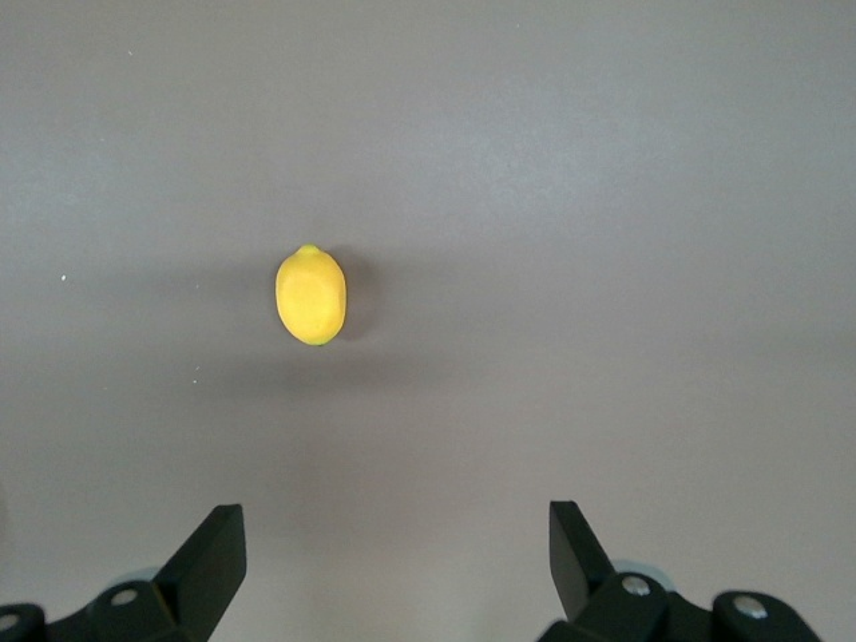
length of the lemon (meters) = 0.089
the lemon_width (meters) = 0.061
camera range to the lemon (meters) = 0.447
